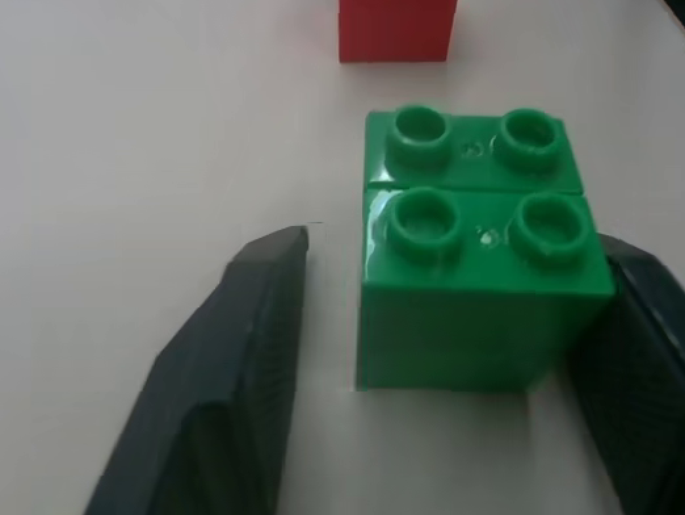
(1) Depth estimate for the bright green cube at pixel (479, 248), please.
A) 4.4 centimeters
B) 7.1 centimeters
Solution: B
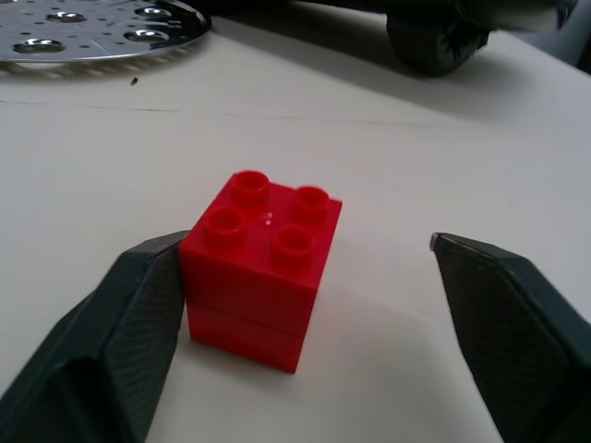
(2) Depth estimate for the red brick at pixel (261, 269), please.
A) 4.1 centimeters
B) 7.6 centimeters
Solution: B
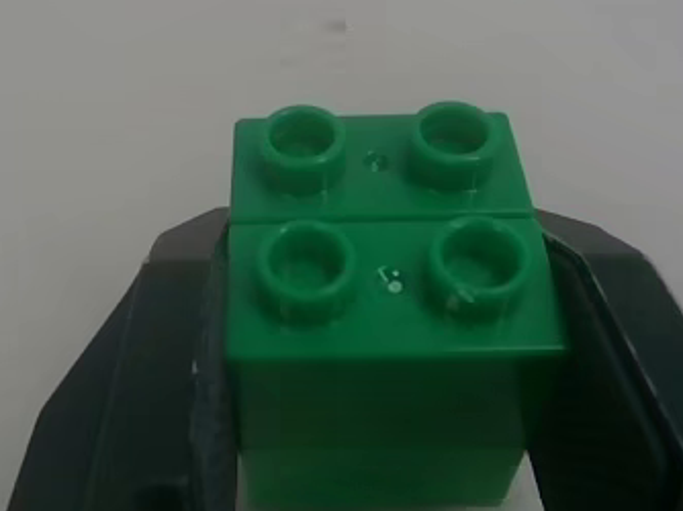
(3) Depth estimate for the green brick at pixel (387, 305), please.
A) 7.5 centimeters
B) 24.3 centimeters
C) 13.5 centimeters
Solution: A
